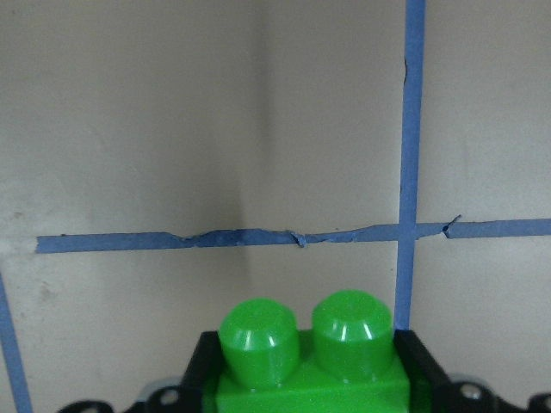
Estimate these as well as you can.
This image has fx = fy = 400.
Question: Straight-line distance, the green block seen at 306,379 to pixel 263,373, in cm? Number only.
Answer: 1.4

Question: The green block seen at 306,379 is how far from the camera, in cm? Number only.
Answer: 12.8

Question: Quick one: depth of pixel 427,268, in cm? Number only.
Answer: 23.7

Question: What's the camera depth reading for pixel 147,169, in cm? Number only.
Answer: 21.5

Question: What is the distance between the camera and pixel 490,63, in cm? Number only.
Answer: 20.8

